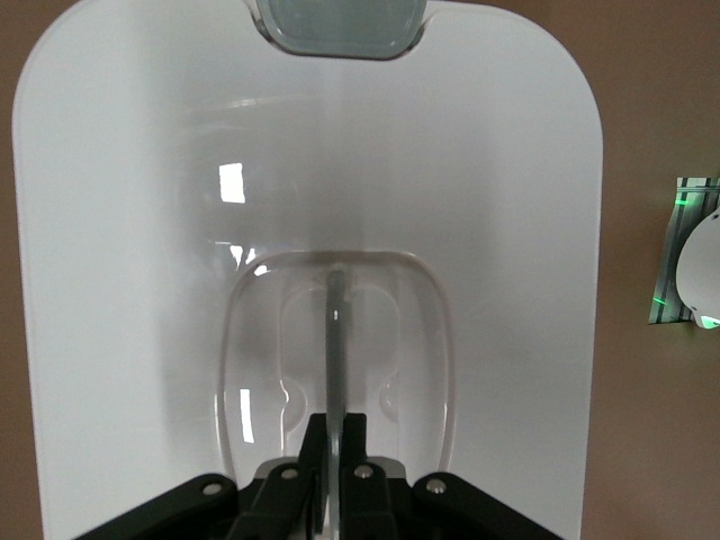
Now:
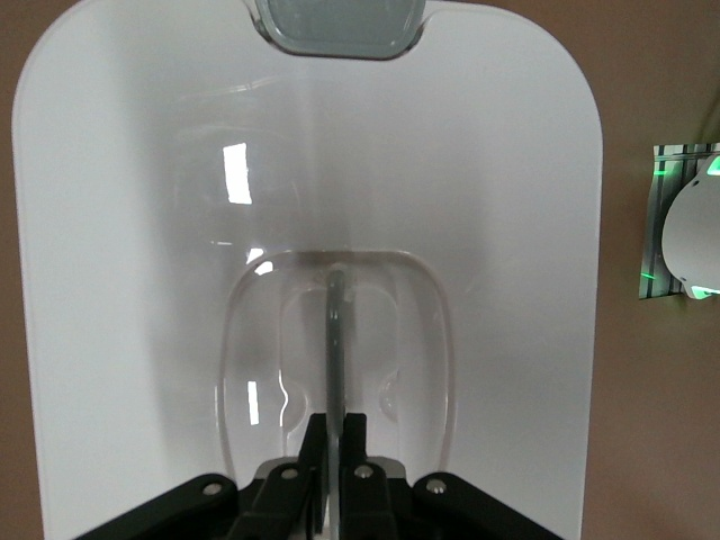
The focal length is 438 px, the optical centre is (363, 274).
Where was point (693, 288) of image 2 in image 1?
[703, 318]
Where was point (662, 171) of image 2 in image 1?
[683, 202]
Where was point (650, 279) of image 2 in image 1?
[661, 305]
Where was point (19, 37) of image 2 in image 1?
hidden
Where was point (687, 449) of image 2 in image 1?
[683, 470]
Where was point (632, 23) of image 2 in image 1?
[667, 57]
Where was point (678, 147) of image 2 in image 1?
[702, 180]
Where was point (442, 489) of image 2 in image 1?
on the gripper
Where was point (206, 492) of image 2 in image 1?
on the gripper
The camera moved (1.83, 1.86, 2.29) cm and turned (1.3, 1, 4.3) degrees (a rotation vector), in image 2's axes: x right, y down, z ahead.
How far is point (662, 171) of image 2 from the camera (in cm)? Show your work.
Same point in image 1: (683, 202)
Lens distortion: small
With the camera's turn undone = (683, 202) rotated by (-1.3, -1, -4.3) degrees = (664, 190)
Disparity in y = 190 - 171 = 19 px
Pixels from centre = 190 - 274 = -84 px
Depth = (focal length * move down - pixels from centre * move ahead) / disparity = (438 * 1.86 - (-84) * 2.29) / 19 = (814.68 - (-192.36)) / 19 = 1007.04 / 19 = 53.0 cm
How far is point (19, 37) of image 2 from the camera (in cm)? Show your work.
Same point in image 1: hidden, so can't triangulate
Depth by eye: about 31.5 cm
